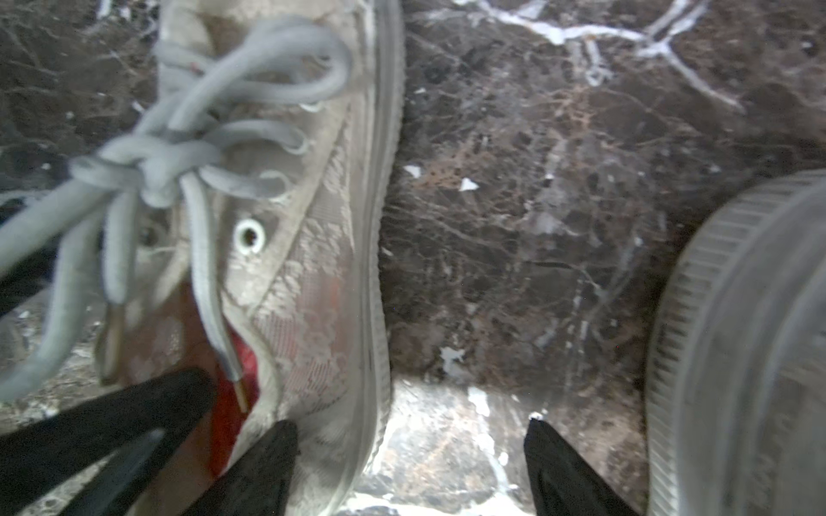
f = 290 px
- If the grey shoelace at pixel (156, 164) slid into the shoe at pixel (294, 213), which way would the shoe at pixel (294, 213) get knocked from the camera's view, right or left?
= right
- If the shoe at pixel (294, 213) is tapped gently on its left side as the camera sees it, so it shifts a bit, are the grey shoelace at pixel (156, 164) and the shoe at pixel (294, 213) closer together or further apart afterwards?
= further apart
